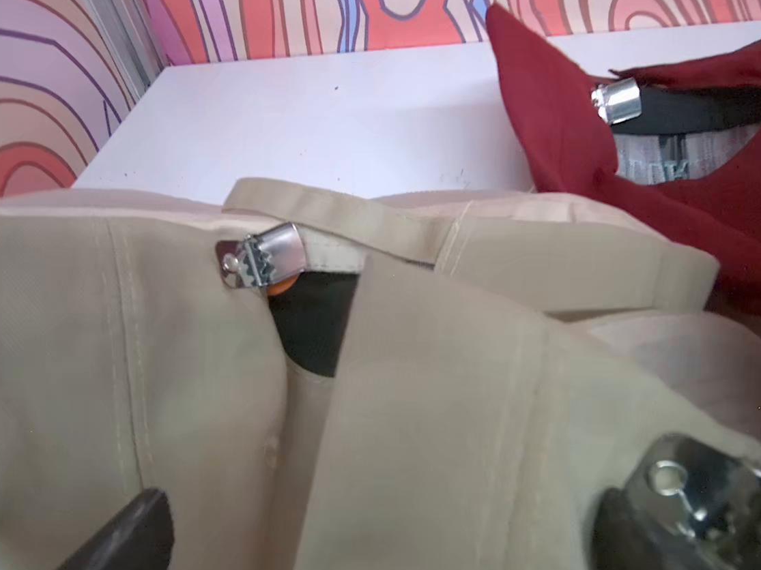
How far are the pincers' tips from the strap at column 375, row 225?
About 9.6 centimetres
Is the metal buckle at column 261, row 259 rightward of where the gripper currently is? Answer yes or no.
No
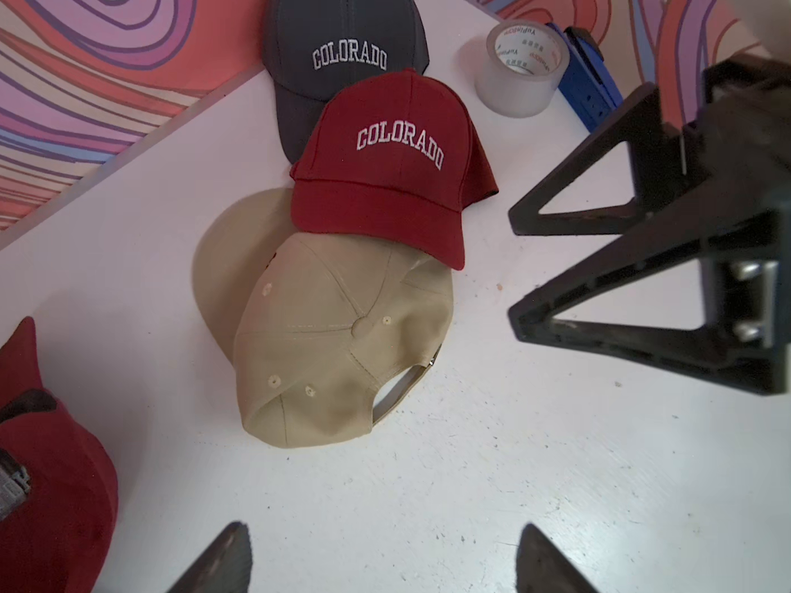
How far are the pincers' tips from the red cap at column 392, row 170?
About 29.0 centimetres
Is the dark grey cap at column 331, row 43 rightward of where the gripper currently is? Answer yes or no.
No
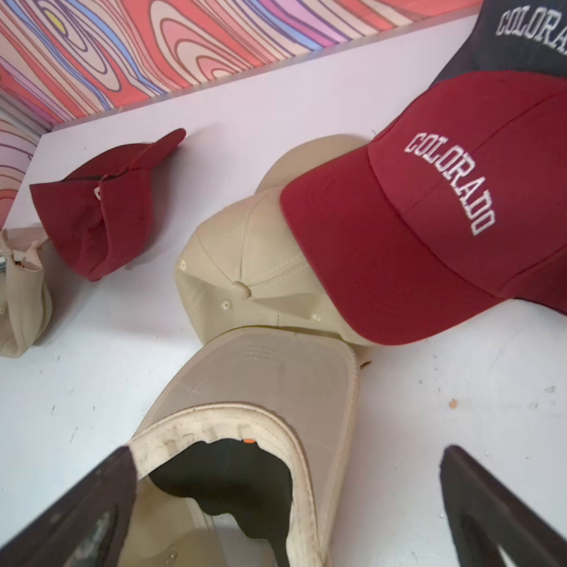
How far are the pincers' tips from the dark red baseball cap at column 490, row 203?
About 19.7 centimetres
